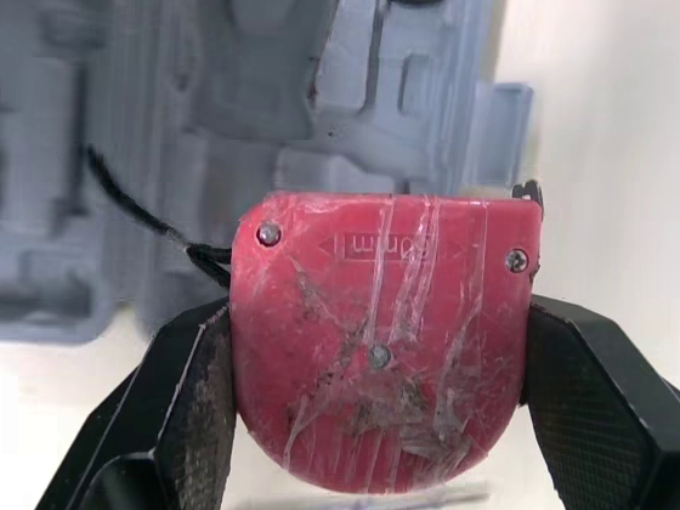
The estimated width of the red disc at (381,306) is 5.4 centimeters.
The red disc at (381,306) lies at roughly 8.6 centimeters from the camera.
